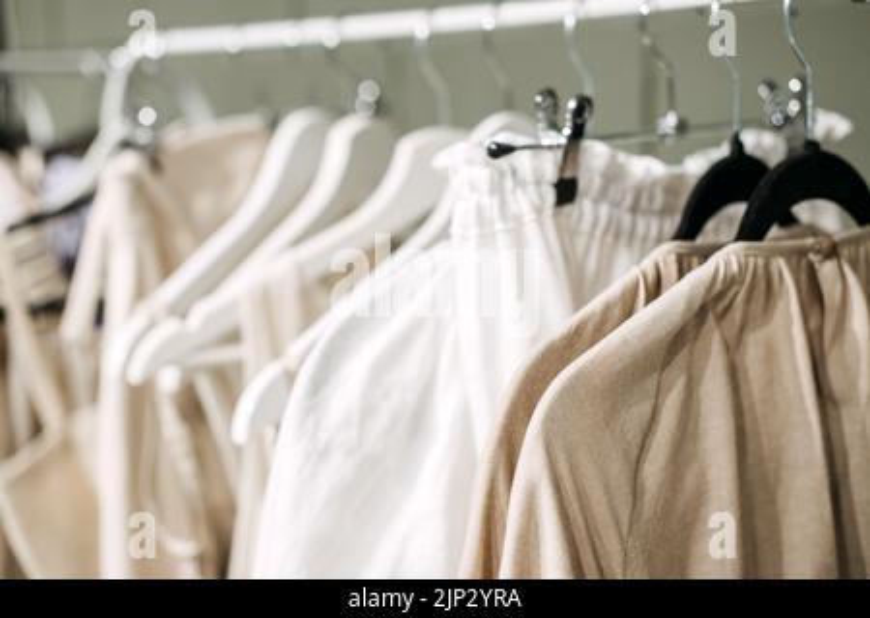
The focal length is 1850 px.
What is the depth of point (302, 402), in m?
0.992
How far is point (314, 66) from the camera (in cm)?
141.4
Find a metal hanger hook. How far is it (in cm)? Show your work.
Pixel: (432, 70)
Edges: (424, 12), (447, 124)
Size in pixels = sqrt((447 - 424)**2 + (124 - 12)**2) = 114 px
True size ~ 7.3 cm
Distance from the camera = focal length * true size / size in pixels = 1850 * 7.3 / 114 = 118.5 cm
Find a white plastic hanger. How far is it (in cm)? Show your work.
Pixel: (277, 375)
Edges: (234, 441), (521, 116)
Size in pixels = sqrt((521 - 234)**2 + (441 - 116)**2) = 434 px
True size ~ 23.6 cm
Distance from the camera = focal length * true size / size in pixels = 1850 * 23.6 / 434 = 100.6 cm
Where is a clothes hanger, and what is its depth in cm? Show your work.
Pixel: (372, 215)
Edges: (132, 365), (449, 114)
Size in pixels = sqrt((449 - 132)**2 + (365 - 114)**2) = 404 px
True size ~ 24.5 cm
Distance from the camera = focal length * true size / size in pixels = 1850 * 24.5 / 404 = 112.2 cm
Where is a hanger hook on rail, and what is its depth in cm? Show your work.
Pixel: (335, 62)
Edges: (331, 20), (350, 107)
Size in pixels = sqrt((350 - 331)**2 + (107 - 20)**2) = 89 px
True size ~ 5.8 cm
Distance from the camera = focal length * true size / size in pixels = 1850 * 5.8 / 89 = 120.6 cm
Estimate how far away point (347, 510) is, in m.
0.997
